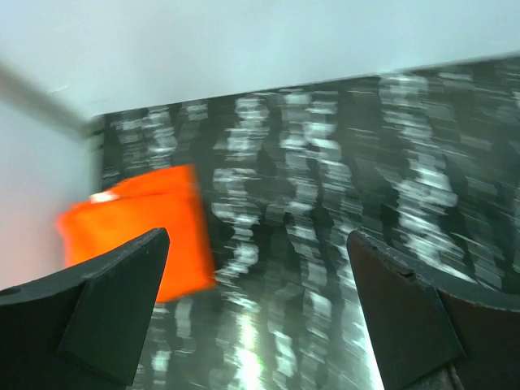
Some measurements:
Q: If the hand keeps moving straight where it points, how far until the fingertips are level with the orange cloth at x=161, y=198? Use a full sentence.
A: In the gripper's forward direction, the gap from the tips to the orange cloth at x=161, y=198 measures 22.1 centimeters.
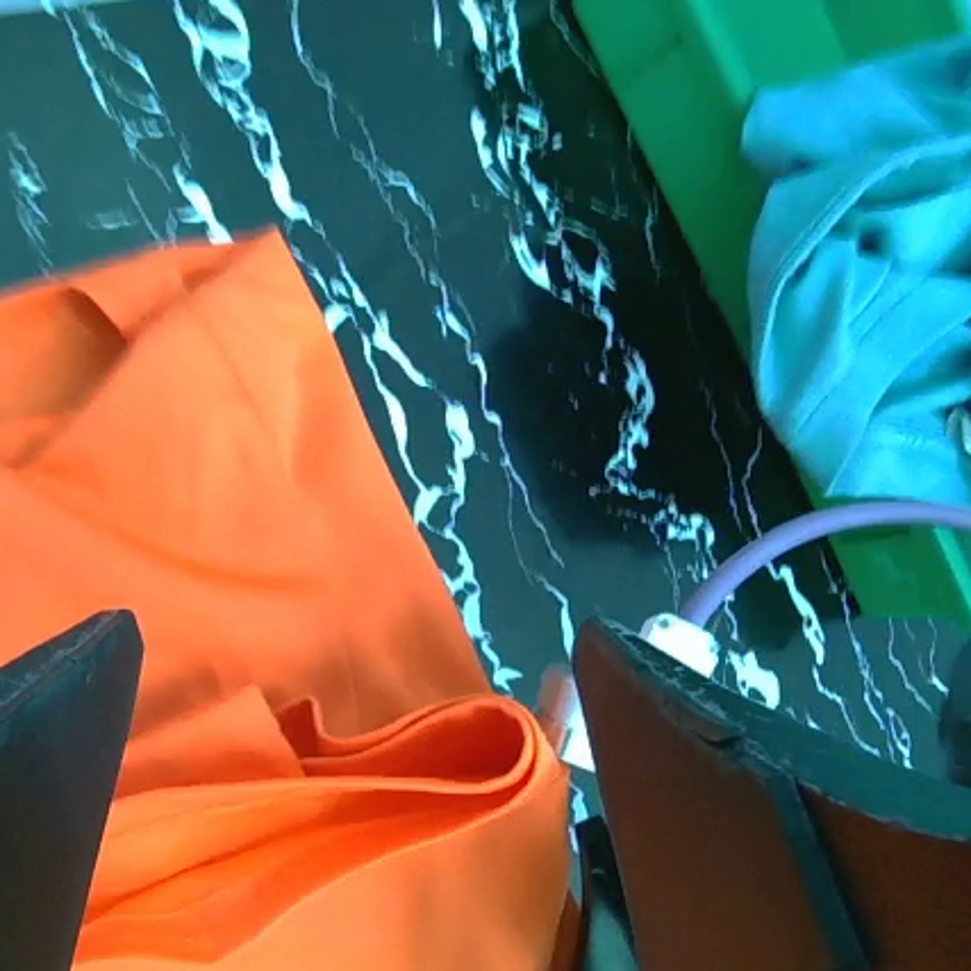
Q: If the hand keeps moving straight where it points, how far until the fingertips are level with the green tray at x=685, y=46? Use a full sentence.
A: In the gripper's forward direction, the gap from the tips to the green tray at x=685, y=46 measures 31.9 centimeters.
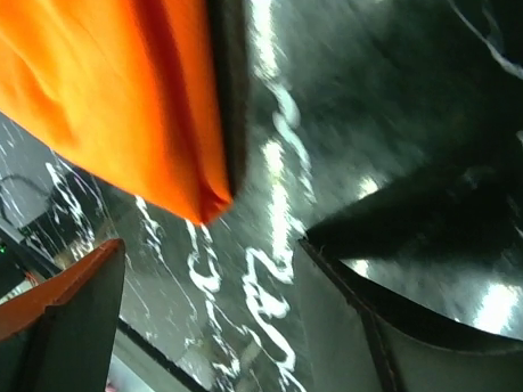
Q: If the hand keeps moving straight where it points, how far until the fingertips are level with the orange cloth at x=65, y=17? Use a full sentence.
A: In the gripper's forward direction, the gap from the tips to the orange cloth at x=65, y=17 measures 3.4 centimeters.
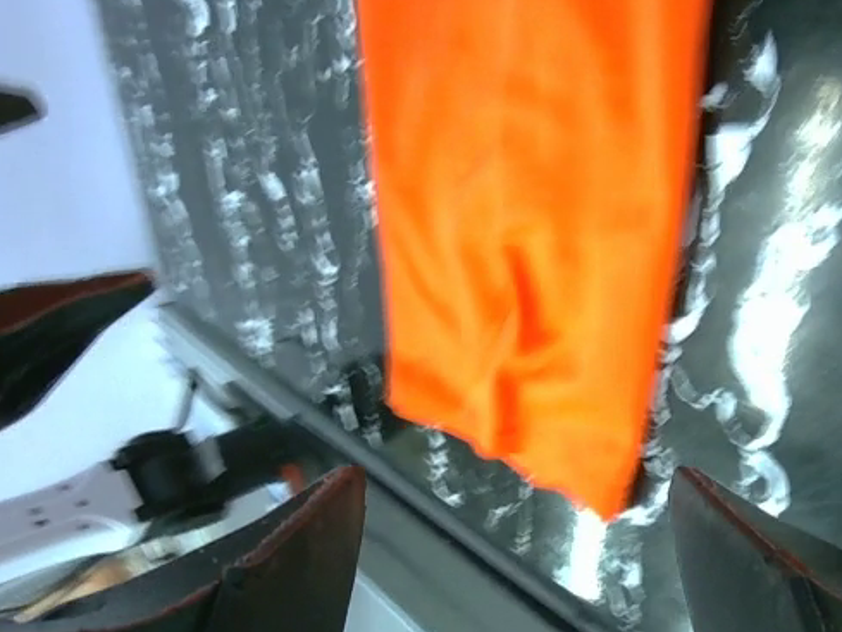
Q: If the hand keeps moving straight where it points, how far until the fingertips are level with the orange cloth at x=534, y=95? Use a full sentence.
A: In the gripper's forward direction, the gap from the tips to the orange cloth at x=534, y=95 measures 19.1 centimeters.
